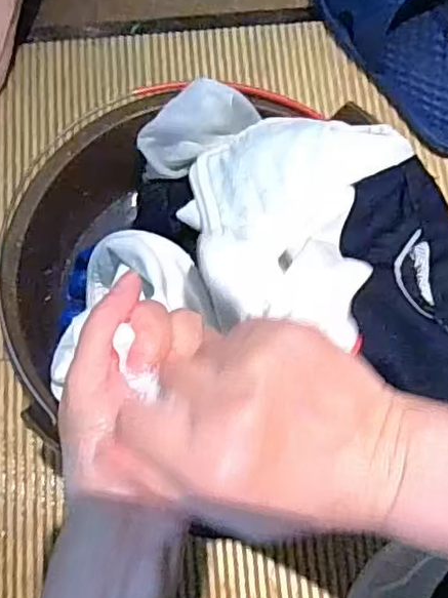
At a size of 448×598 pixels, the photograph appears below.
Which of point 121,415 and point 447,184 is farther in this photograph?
point 447,184

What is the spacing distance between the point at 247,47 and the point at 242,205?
0.376m

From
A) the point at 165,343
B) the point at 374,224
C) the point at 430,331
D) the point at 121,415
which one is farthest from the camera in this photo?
the point at 374,224

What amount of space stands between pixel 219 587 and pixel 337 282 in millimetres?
335

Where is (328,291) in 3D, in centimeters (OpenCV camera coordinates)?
(4.9, -0.3, 30.0)

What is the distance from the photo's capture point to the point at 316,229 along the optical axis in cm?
35.6

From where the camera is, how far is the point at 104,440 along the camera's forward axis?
0.783ft

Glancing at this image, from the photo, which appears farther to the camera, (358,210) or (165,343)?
(358,210)

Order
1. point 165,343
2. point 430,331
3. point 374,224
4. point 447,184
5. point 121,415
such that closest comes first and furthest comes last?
point 121,415 < point 165,343 < point 430,331 < point 374,224 < point 447,184

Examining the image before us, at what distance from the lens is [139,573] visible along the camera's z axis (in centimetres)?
25.1

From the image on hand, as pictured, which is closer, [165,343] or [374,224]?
[165,343]

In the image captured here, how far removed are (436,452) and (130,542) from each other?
0.407 feet

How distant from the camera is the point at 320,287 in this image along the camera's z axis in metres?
0.302

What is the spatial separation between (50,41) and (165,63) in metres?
0.127

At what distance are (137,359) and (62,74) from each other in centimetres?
49.4

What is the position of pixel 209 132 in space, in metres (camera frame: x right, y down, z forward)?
(-0.011, -0.113, 0.435)

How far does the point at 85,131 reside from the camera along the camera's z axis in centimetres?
44.2

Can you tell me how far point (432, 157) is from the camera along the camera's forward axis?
2.131 feet

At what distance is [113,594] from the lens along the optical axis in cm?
24.7

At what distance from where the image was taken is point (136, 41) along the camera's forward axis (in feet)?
2.241

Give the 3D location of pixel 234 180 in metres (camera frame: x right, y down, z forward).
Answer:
(0.006, -0.074, 0.398)

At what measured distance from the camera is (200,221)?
401mm

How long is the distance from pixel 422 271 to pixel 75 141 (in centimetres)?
24.9
